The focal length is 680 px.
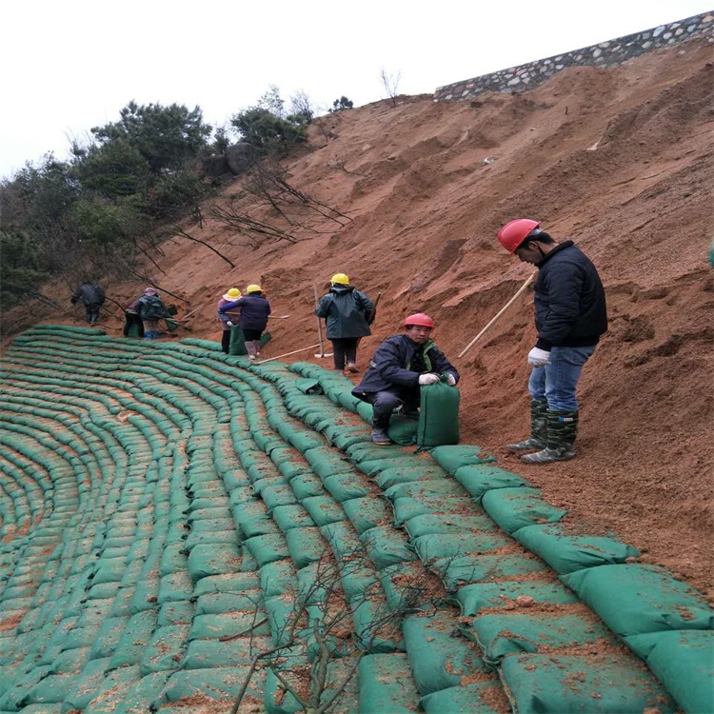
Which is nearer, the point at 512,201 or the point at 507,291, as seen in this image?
the point at 507,291

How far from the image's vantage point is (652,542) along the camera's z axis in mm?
2303

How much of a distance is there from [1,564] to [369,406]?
3.10 m

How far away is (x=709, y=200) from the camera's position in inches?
192

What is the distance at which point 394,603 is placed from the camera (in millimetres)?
2350

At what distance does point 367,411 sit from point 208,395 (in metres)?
3.15

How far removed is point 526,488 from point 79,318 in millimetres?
12201

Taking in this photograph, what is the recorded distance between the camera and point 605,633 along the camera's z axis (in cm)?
192

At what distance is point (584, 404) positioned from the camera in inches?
144

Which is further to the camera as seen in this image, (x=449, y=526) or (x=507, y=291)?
(x=507, y=291)

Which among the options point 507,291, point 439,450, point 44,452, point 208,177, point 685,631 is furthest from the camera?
point 208,177

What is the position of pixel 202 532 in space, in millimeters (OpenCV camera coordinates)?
(-858, 974, 3748)

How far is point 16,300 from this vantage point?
13867mm

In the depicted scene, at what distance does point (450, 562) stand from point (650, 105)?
7.48 m

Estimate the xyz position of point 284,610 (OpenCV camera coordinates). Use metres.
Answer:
(-0.29, 1.01, 2.70)

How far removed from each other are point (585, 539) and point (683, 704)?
2.69 ft

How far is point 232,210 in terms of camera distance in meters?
14.2

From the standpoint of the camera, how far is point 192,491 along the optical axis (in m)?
4.55

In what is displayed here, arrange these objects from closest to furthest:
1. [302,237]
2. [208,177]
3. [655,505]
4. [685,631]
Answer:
[685,631]
[655,505]
[302,237]
[208,177]

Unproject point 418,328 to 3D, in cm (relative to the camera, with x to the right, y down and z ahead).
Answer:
(36, -16, 393)

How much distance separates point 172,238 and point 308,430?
12.6 metres

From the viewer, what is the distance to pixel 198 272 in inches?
535

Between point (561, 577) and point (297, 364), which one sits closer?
point (561, 577)
